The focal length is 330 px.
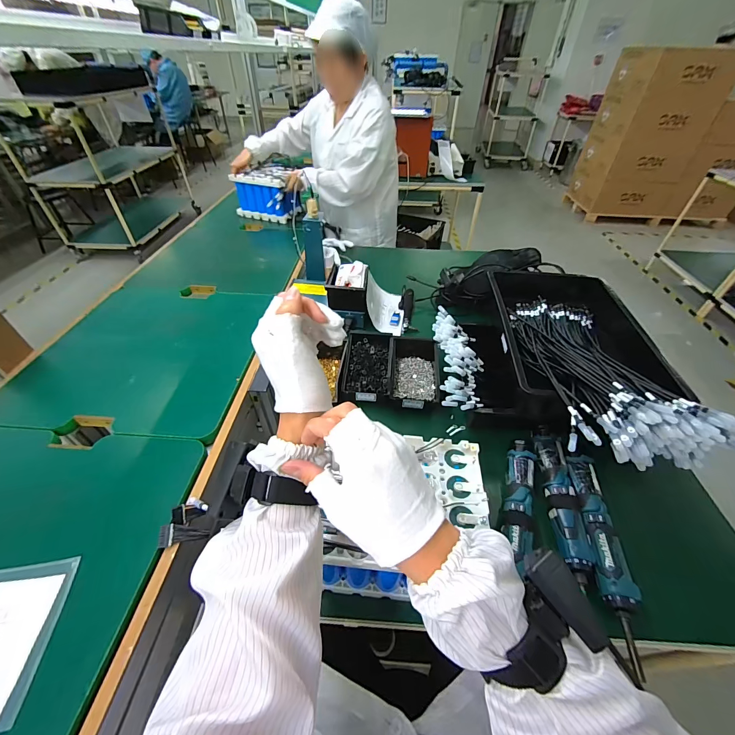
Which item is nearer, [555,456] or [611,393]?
[611,393]

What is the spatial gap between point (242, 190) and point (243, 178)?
4.6cm

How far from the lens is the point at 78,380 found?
694mm

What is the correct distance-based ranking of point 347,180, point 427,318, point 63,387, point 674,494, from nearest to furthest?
point 674,494, point 63,387, point 427,318, point 347,180

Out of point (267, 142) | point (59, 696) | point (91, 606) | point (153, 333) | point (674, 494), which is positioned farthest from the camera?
point (267, 142)

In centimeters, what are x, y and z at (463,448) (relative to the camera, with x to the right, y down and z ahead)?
(14.2, 11.9, 48.1)

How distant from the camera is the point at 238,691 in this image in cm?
22.8

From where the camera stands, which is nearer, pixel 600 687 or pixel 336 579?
pixel 600 687

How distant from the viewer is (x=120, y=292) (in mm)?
963

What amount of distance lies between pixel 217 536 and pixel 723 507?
6.770ft

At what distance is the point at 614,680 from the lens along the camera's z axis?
240 millimetres

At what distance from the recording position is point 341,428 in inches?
10.35

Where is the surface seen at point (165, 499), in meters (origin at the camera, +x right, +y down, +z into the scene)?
(-0.347, 0.227, 0.562)

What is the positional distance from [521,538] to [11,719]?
25.35 inches

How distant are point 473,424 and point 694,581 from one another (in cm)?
41.3

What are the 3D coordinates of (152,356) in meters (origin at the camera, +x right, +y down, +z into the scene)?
(-0.501, -0.025, 0.764)

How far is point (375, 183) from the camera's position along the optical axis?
1.148 m

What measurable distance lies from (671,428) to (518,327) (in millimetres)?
365

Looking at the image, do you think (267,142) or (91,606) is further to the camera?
(267,142)

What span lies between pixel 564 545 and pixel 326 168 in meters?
1.301

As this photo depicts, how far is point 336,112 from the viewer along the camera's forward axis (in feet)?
3.769

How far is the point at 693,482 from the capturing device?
0.594m

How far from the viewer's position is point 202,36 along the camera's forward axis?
103.8 centimetres
